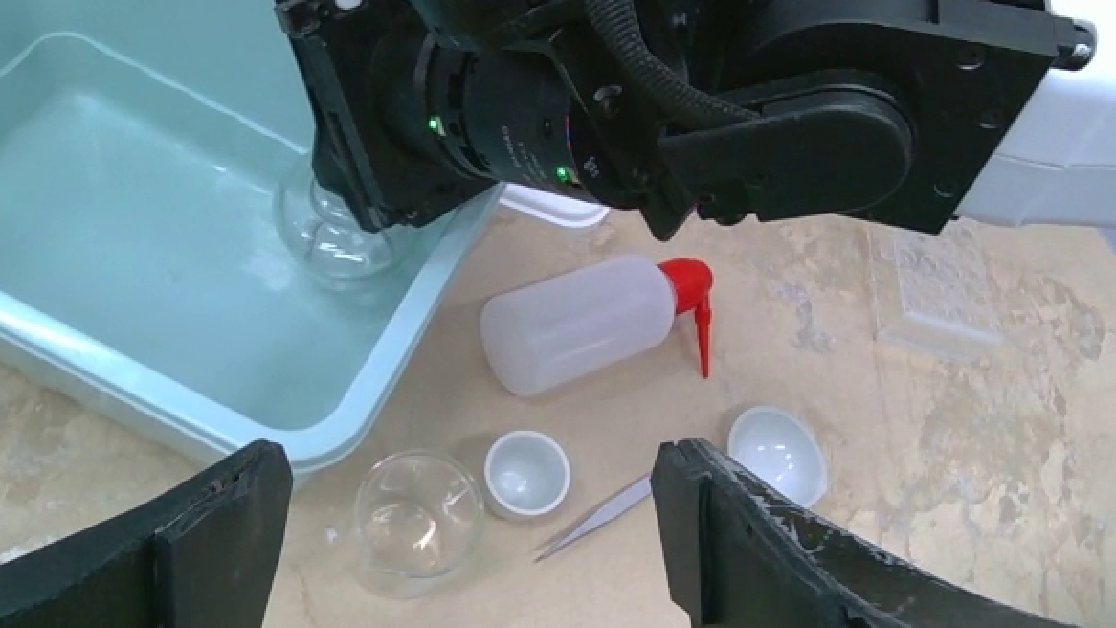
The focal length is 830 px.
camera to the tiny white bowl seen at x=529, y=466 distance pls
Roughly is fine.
0.43 metres
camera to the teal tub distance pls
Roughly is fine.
0.45 metres
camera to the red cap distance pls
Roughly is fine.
0.51 metres
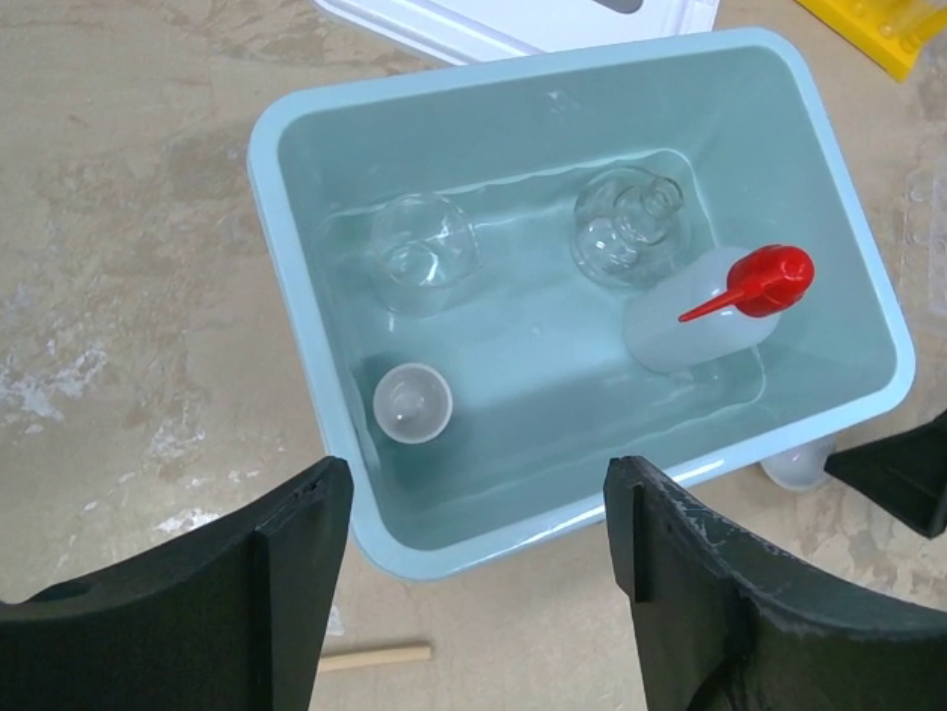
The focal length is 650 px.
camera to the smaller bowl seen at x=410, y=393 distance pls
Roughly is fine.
0.37 metres
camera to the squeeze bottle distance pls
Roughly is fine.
0.32 metres
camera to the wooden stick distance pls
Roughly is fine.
0.37 metres
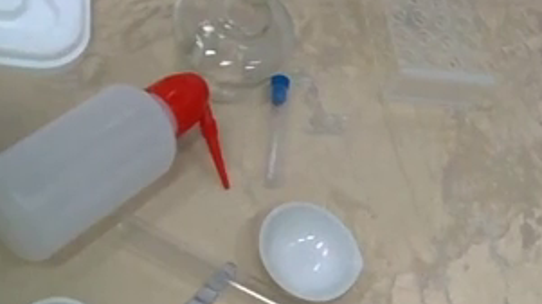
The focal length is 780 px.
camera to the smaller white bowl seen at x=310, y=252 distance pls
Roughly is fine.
0.47 metres
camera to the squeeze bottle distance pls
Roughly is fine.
0.40 metres
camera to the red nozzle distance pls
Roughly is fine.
0.45 metres
